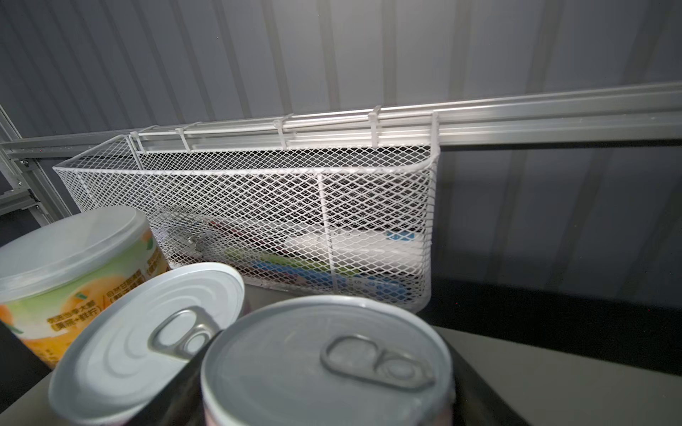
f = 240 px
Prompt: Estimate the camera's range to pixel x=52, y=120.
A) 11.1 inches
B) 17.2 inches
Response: B

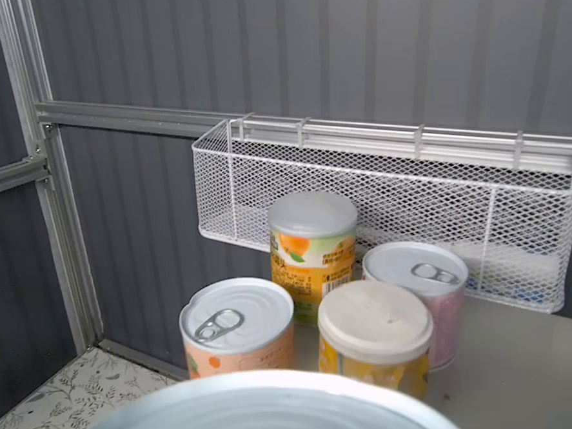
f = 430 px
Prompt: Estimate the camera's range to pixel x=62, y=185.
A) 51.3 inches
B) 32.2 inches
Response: B

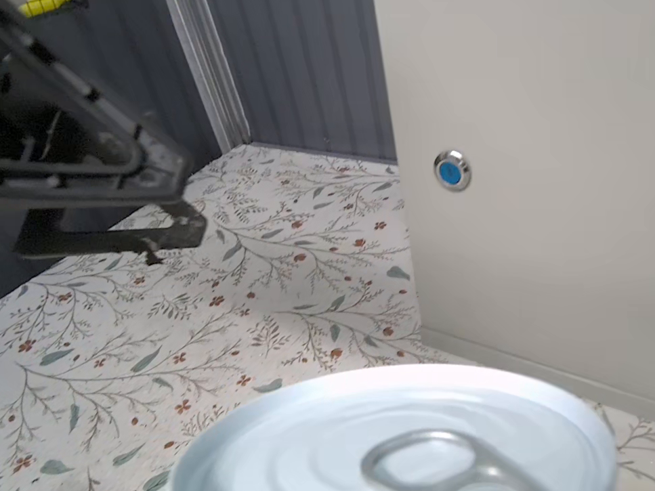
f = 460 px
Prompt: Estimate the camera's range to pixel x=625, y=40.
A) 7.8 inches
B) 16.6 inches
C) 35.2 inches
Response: A

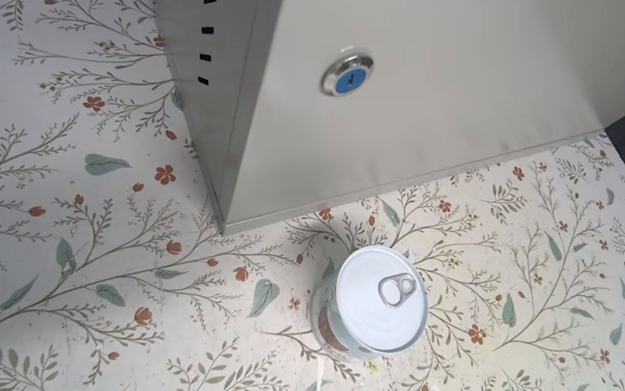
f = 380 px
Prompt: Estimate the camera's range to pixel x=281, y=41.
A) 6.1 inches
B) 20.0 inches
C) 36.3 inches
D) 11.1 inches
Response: A

